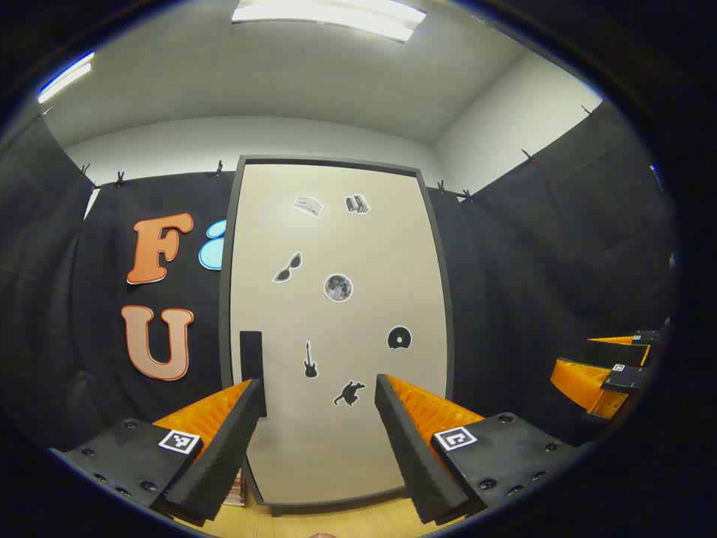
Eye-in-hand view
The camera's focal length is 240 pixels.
Input: In this picture, how far from the camera is the spot at (459,372)? Measure in inches. Just the number.
Output: 37.1
Input: Which is the far one, the spot at (249,138) or the spot at (287,316)?
Output: spot at (249,138)
Input: Estimate how far from the lens the spot at (122,217) is. Measure in inches. Just the number.
Output: 25.0
Input: Please give distance of the spot at (249,138) from the spot at (239,144). Measure in inches. Just the number.
Output: 4.5
Input: If I'm looking through this camera, how far away is the spot at (239,144)? Measure in inches. Just the number.
Output: 57.2
Input: What's the depth of the spot at (190,415) in this frame? Measure in inches. Just the number.
Output: 2.8
Input: What depth does the camera see the spot at (272,220) at? Measure in inches. Just the number.
Output: 14.4
Input: How far is the spot at (459,372) located from the spot at (287,316)? Measure in inches. Just the number.
Output: 38.0
